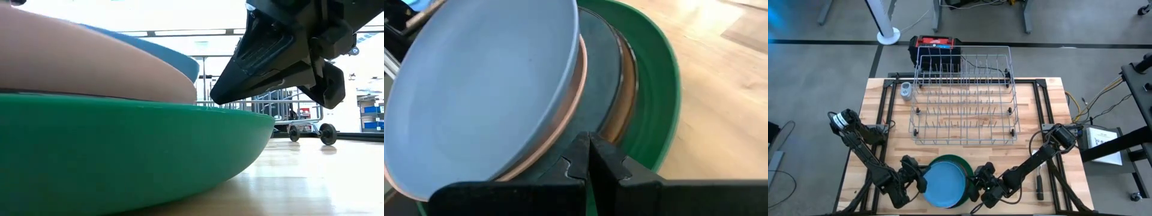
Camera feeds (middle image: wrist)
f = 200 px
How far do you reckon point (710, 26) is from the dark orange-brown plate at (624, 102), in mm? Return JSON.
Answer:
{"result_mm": 127}
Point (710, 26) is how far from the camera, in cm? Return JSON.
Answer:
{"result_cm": 18.7}
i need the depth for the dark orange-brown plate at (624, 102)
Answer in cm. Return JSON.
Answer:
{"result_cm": 14.7}
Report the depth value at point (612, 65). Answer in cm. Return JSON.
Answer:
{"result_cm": 15.4}
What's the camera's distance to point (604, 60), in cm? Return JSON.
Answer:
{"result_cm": 16.0}
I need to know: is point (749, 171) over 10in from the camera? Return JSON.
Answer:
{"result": false}
